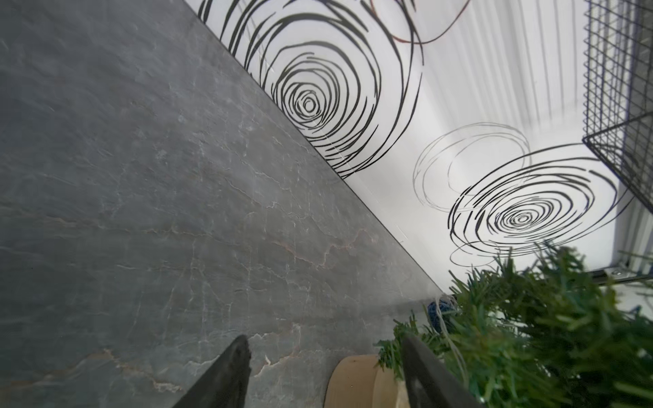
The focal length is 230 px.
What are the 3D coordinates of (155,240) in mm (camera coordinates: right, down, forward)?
(-107, 20, 145)

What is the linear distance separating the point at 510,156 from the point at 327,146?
31.6 cm

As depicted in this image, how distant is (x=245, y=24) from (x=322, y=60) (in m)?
0.10

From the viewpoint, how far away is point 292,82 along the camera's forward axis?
33.0 centimetres

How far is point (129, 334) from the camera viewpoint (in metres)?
0.12

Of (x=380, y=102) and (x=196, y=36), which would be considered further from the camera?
(x=380, y=102)

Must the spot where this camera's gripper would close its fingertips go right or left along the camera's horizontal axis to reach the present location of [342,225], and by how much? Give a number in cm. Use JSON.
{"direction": "right", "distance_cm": 2.7}

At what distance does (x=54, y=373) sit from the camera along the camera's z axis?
3.87 inches

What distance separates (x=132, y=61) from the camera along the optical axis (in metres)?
0.17

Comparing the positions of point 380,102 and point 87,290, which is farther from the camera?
point 380,102

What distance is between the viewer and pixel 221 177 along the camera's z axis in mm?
200

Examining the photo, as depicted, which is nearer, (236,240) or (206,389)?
(206,389)

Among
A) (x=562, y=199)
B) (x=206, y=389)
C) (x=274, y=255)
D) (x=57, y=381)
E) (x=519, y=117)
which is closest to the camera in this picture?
(x=206, y=389)

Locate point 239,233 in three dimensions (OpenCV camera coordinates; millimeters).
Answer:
(-72, 22, 195)

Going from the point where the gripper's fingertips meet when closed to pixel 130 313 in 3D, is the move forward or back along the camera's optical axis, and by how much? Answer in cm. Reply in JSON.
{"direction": "forward", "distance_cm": 2.9}

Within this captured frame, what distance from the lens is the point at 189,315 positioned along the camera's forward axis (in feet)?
0.48

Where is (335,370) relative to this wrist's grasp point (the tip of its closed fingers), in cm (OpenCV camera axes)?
(1.1, 10.2, 13.2)

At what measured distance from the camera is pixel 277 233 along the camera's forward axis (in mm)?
231

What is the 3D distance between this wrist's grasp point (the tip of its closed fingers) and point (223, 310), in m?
0.10

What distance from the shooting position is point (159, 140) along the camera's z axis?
0.550 ft

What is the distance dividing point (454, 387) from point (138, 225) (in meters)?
0.17

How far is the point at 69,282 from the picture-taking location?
110 millimetres

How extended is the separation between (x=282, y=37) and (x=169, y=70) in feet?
0.52

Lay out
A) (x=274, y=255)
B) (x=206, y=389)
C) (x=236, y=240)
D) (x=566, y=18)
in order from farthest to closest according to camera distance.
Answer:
(x=566, y=18)
(x=274, y=255)
(x=236, y=240)
(x=206, y=389)

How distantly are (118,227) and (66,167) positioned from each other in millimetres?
39

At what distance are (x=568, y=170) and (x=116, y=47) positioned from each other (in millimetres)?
626

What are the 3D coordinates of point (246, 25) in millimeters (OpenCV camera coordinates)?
(-97, -211, 285)
